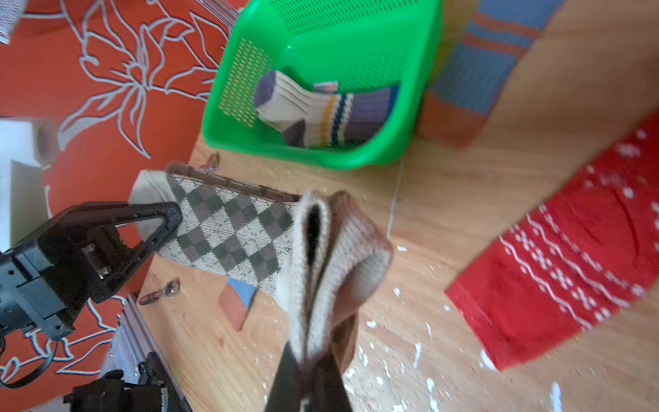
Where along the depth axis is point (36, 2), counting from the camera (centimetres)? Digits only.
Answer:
47
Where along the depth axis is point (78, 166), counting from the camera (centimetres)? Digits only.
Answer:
57
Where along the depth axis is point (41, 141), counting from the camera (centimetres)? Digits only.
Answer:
19
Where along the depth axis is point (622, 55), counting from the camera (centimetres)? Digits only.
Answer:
26
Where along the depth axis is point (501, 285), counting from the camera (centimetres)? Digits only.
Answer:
26
